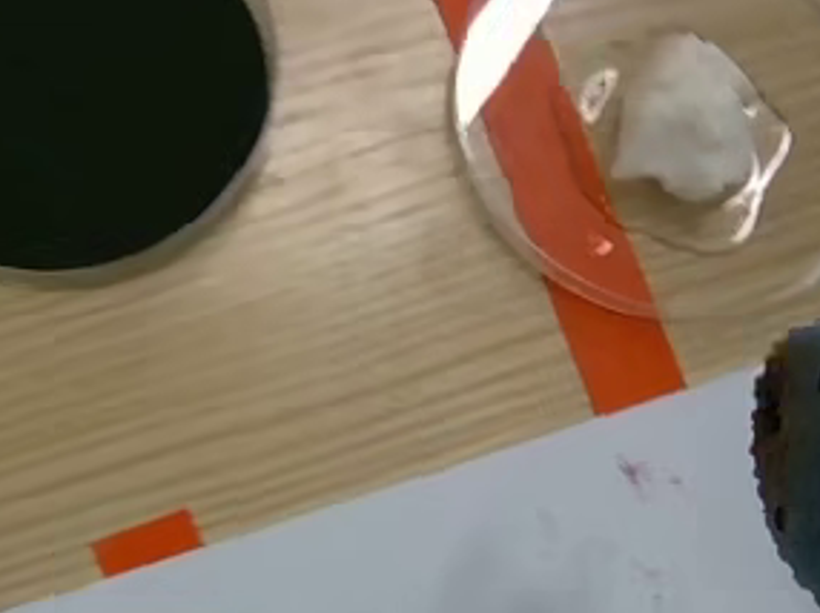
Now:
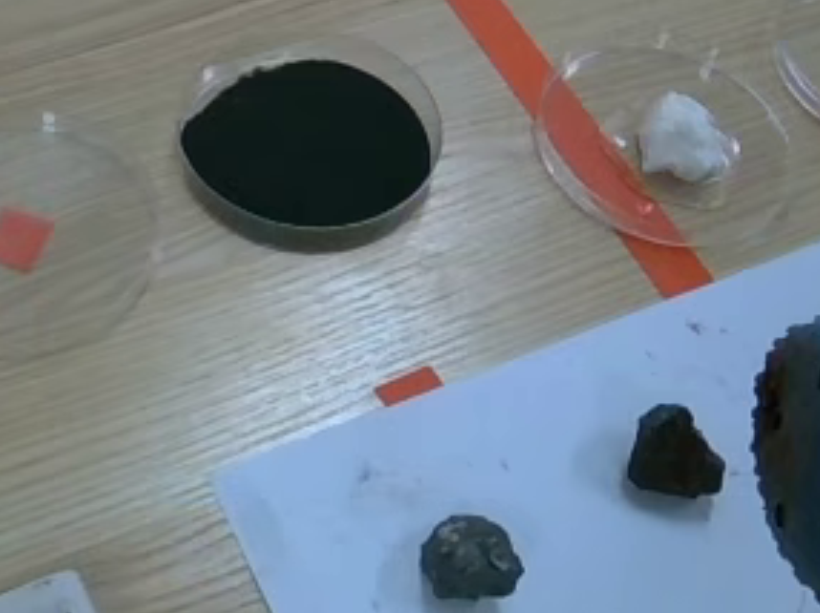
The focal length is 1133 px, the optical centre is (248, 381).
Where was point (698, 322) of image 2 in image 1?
[639, 463]
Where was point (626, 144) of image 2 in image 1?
[598, 119]
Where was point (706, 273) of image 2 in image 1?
[676, 371]
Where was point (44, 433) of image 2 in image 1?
out of view
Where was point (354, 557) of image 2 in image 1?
out of view
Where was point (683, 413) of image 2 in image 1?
out of view
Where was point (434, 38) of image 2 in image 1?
out of view
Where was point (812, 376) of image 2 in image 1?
on the gripper
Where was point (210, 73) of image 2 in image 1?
out of view
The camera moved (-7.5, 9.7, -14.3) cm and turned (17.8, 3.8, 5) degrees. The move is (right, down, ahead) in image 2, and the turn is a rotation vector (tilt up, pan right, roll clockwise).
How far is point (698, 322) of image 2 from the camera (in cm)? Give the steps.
Match in image 1: (639, 463)
Lens distortion: small
Corrected for the turn = (639, 463) rotated by (-17.8, -3.8, -5) degrees = (602, 797)
Shift in y = 797 - 322 = 475 px
Pixels from centre = 797 - 381 = 416 px
Depth = (focal length * move down - pixels from centre * move ahead) / shift = (1133 * 9.7 - 416 * (-14.3)) / 475 = (10990.1 - (-5948.8)) / 475 = 16938.9 / 475 = 35.7 cm
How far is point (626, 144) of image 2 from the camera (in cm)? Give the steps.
Match in image 1: (598, 119)
Lens distortion: small
Corrected for the turn = (598, 119) rotated by (-17.8, -3.8, -5) degrees = (501, 452)
Shift in y = 452 - 144 = 308 px
Pixels from centre = 452 - 381 = 71 px
Depth = (focal length * move down - pixels from centre * move ahead) / shift = (1133 * 9.7 - 71 * (-14.3)) / 308 = (10990.1 - (-1015.3)) / 308 = 12005.4 / 308 = 39.0 cm
